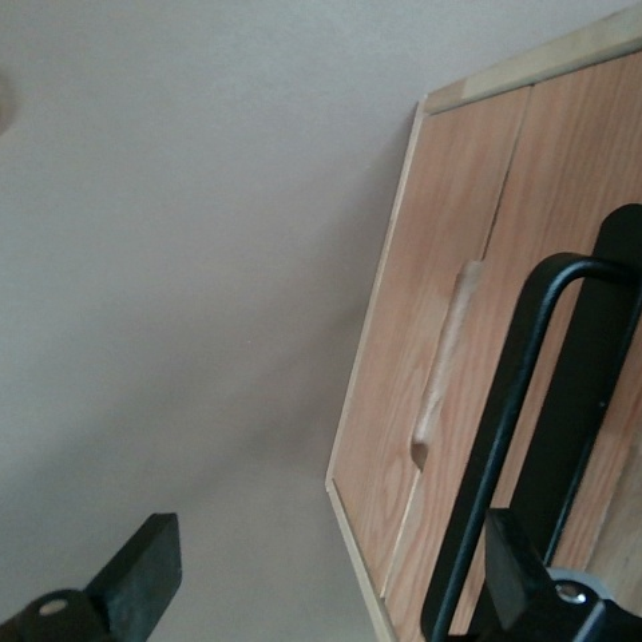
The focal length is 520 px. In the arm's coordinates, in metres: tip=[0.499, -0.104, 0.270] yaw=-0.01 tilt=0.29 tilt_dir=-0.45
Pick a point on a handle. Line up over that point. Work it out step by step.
Handle: pixel (618, 273)
Spot straight below the gripper: (265, 311)
Error right in the picture ≈ 0.097 m
Error up in the picture ≈ 0.065 m
Picture right, in the arm's axes = (cos(yaw), sin(yaw)) = (cos(-0.01), sin(-0.01)) = (1.000, -0.010)
Picture up, in the arm's axes = (-sin(yaw), cos(yaw)) = (0.010, 1.000)
Move = error right * picture right + error up * picture up = 0.097 * (1.000, -0.010) + 0.065 * (0.010, 1.000) = (0.098, 0.064) m
Goal = tip + move = (0.499, -0.104) + (0.098, 0.064) = (0.597, -0.040) m
Distance to move = sqrt(0.098^2 + 0.064^2) = 0.117 m
Lined up already (within 0.02 m)? 0.117 >= 0.02, so no
